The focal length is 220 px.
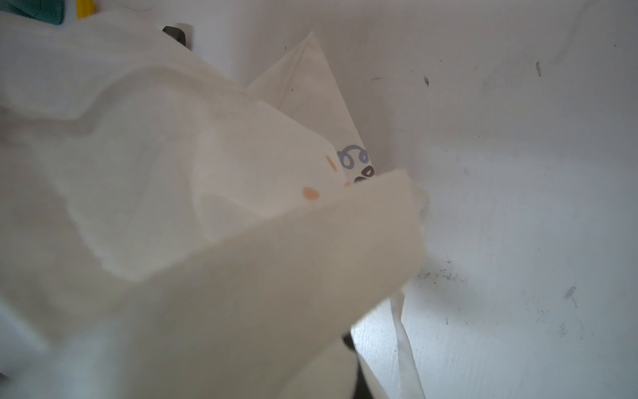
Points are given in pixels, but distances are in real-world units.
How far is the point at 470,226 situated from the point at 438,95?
0.127 meters

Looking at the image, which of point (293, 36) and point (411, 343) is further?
point (293, 36)

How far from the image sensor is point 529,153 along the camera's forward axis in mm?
211

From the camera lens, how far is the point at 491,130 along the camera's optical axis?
0.218m

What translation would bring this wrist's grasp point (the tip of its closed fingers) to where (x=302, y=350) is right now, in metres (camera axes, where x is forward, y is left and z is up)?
(0.006, 0.010, -0.015)

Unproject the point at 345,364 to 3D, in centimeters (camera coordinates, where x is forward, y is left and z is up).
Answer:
(6.7, -0.7, -4.7)

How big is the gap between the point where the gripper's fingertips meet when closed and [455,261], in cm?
18.4

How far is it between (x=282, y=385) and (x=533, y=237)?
247mm

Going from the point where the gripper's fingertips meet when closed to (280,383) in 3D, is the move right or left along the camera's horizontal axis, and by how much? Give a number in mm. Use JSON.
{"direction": "left", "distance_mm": 18}

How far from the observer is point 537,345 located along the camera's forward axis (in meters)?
0.209

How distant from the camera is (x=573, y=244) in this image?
0.204m

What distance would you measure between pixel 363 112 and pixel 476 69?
11.5 centimetres

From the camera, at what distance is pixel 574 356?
0.203 meters

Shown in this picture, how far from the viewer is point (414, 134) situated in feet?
0.758

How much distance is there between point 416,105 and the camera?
0.759 ft

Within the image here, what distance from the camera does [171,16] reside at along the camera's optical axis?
0.944 feet

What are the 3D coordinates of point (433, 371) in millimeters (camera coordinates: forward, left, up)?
(227, -112, -166)

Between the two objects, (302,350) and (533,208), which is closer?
(302,350)

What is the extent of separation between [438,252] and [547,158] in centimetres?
12.7

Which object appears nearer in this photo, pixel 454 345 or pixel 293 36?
pixel 454 345

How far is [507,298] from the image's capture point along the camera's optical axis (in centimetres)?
21.4

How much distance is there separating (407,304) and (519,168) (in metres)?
0.164

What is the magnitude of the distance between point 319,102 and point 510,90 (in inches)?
7.40

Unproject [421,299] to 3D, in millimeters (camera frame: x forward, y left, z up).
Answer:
(230, -101, -99)

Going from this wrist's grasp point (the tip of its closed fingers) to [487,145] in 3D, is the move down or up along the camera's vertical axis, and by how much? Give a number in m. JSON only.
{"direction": "up", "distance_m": 0.096}
